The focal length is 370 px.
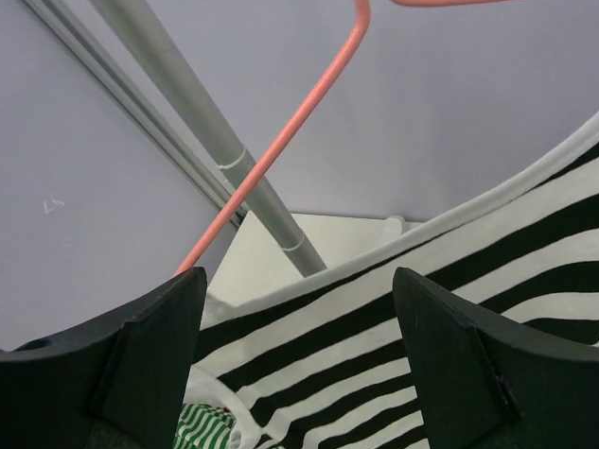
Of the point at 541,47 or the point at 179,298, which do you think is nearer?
the point at 179,298

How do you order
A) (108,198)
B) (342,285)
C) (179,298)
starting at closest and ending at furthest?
(179,298) < (342,285) < (108,198)

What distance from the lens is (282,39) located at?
0.379 meters

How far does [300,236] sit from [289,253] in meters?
0.018

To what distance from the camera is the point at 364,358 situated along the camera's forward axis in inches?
8.05

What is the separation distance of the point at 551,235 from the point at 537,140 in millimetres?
254

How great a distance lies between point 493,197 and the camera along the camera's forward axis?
14.9 centimetres

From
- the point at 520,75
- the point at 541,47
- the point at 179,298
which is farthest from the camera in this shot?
the point at 520,75

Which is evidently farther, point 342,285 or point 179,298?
point 342,285

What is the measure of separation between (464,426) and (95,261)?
0.561 meters

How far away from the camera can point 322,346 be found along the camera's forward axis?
0.625ft

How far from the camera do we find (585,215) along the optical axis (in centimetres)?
15.7

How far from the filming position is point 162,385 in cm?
10.4

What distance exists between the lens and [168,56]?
175 millimetres

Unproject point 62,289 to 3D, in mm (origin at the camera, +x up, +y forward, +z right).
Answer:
(-89, 501, -322)

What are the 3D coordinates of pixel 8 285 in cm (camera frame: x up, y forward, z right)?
(-7.5, 44.8, -35.5)

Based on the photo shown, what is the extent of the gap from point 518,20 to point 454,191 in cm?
22.5

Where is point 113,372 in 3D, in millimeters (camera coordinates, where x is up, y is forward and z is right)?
(-31, 78, -39)

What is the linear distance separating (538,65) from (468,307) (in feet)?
0.990

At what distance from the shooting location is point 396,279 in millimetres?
150

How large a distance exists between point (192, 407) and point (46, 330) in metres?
0.249

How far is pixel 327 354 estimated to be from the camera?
196mm

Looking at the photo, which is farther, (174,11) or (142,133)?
(142,133)
